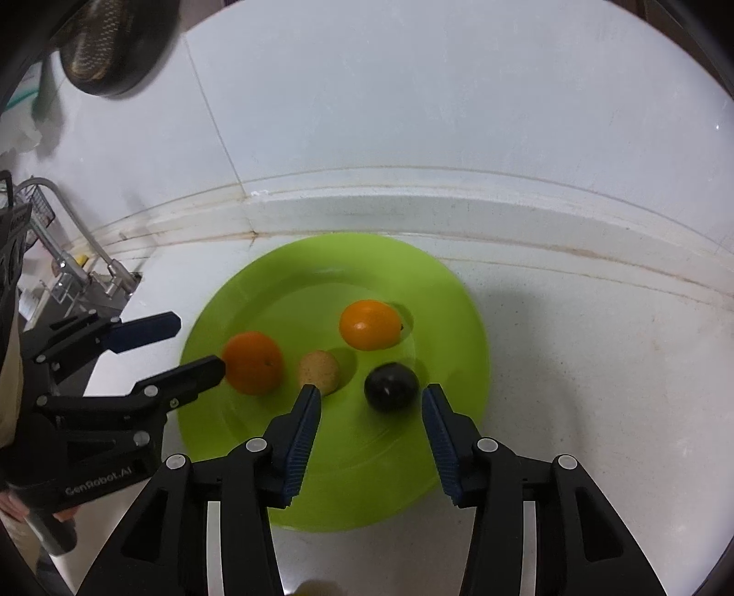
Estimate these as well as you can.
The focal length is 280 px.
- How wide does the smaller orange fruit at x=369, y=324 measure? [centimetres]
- roughly 4.0 cm
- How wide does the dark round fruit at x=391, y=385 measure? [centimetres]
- roughly 3.0 cm
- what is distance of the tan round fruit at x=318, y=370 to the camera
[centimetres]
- It's roughly 15.9 cm from the lens.
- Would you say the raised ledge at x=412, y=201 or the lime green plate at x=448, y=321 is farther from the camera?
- Probably the raised ledge.
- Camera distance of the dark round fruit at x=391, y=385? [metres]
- The depth is 0.146 m.
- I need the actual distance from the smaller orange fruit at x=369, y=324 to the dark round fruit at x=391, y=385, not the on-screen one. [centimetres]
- Around 3.9 cm, point to point.
